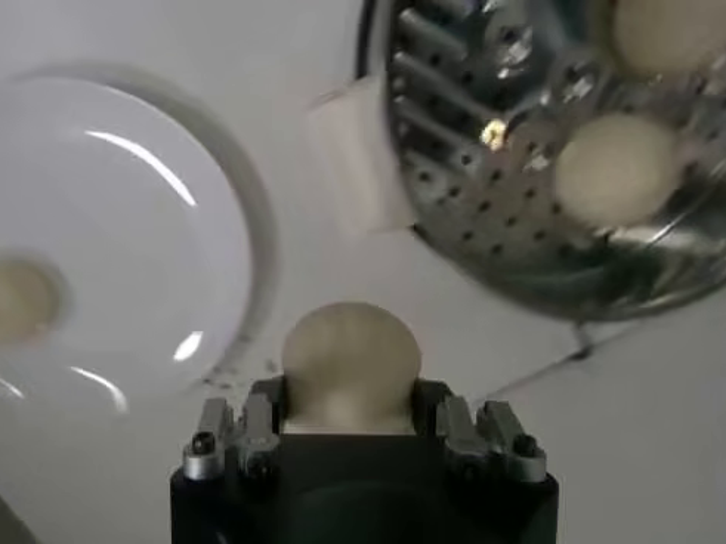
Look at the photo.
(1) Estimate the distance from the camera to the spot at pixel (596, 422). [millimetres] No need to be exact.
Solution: 603
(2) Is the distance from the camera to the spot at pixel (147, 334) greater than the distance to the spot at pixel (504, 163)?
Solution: yes
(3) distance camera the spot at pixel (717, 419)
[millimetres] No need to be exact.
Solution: 634
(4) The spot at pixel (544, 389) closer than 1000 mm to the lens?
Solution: yes
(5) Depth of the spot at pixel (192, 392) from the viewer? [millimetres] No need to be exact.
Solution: 507
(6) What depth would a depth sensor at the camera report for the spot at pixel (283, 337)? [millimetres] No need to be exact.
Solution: 506
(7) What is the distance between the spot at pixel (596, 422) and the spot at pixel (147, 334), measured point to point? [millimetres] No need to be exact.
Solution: 529
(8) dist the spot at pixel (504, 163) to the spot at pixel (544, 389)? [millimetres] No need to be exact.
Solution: 326
